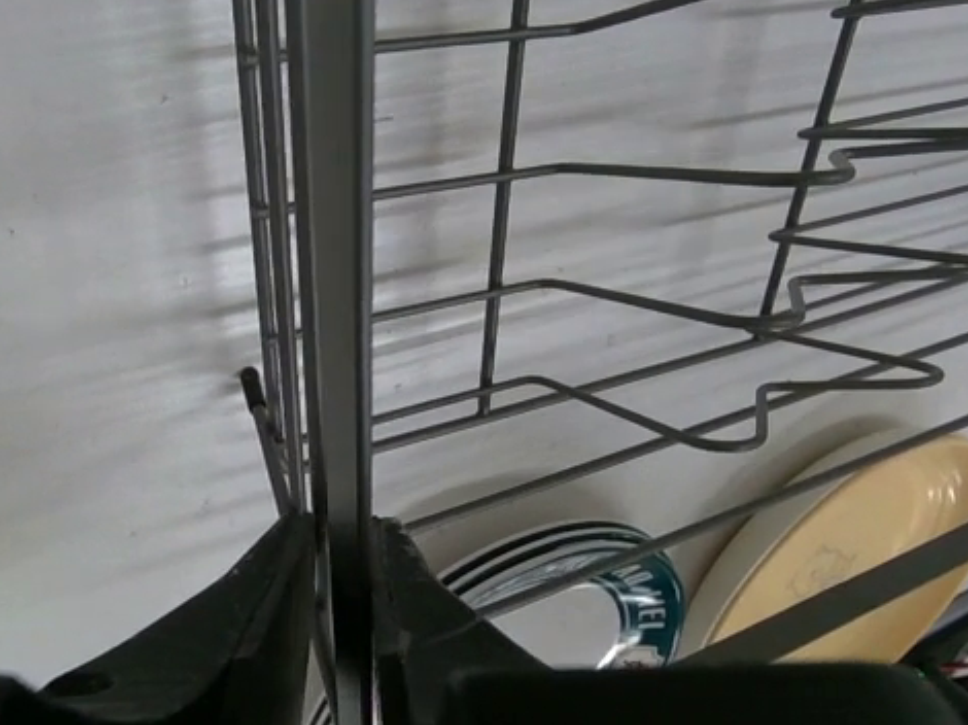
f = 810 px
Question: Fingertips to the teal-rimmed plate near (588,588), what's the distance? No need to be exact.
Answer: Approximately 210 mm

